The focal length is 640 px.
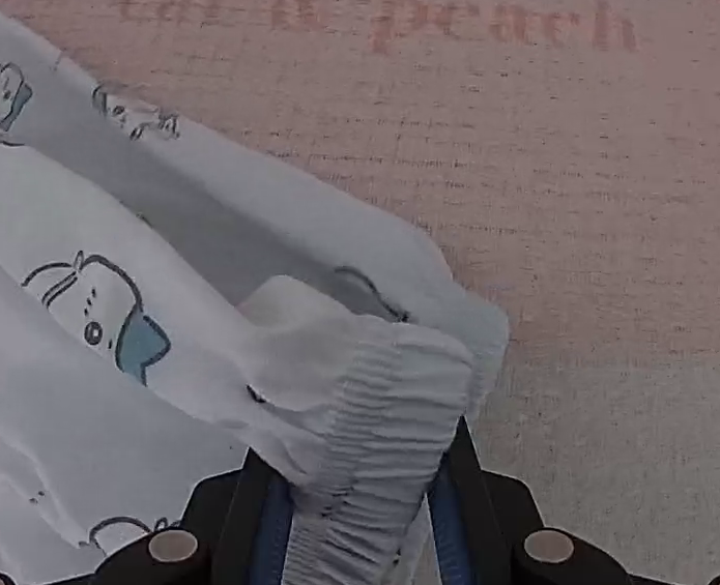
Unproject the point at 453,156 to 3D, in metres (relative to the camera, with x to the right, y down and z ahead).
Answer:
(0.030, -0.044, 0.204)

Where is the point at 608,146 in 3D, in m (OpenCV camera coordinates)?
(0.084, -0.048, 0.201)

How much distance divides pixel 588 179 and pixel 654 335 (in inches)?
2.17

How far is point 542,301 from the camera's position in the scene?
0.624 ft

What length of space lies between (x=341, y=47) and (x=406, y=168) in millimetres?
54

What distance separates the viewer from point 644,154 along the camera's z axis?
0.198 m

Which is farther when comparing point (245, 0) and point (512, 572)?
point (245, 0)

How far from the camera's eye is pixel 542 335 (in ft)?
0.615

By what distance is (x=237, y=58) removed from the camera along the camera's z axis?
0.220 m

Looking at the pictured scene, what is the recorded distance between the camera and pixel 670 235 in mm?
190

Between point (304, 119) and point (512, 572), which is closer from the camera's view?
point (512, 572)

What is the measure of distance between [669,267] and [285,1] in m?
0.169

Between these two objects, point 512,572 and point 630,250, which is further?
point 630,250

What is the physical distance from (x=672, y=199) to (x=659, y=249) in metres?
0.019

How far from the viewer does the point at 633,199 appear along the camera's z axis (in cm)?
19.5

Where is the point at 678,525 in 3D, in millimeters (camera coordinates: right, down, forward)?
(95, 72, 167)

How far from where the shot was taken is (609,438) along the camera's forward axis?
0.580 ft

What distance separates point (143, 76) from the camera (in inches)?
8.73

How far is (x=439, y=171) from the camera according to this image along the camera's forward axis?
0.667ft

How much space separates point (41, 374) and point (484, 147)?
0.150m

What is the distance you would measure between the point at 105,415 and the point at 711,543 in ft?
0.573
